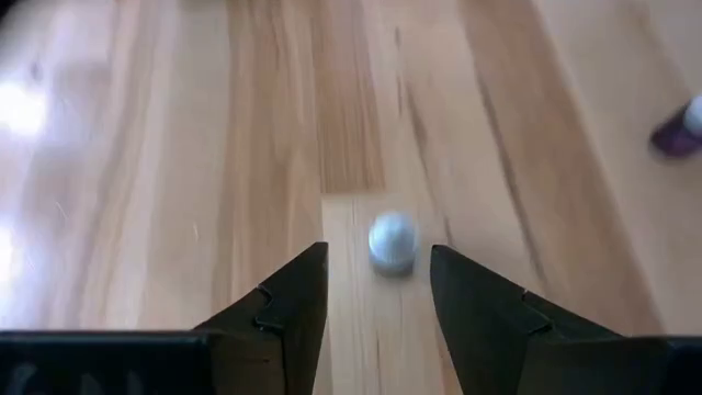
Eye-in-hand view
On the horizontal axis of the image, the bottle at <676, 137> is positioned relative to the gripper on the right.
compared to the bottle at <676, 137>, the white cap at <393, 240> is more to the left in this shot.
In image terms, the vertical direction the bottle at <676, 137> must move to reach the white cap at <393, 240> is down.
